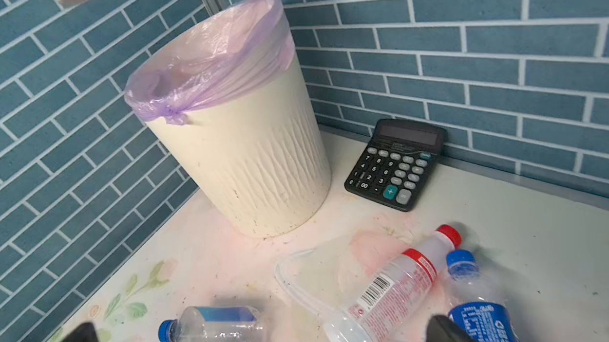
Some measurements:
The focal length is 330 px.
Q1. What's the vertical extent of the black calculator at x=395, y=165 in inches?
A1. 1.5 in.

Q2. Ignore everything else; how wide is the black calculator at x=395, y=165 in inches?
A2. 4.5 in.

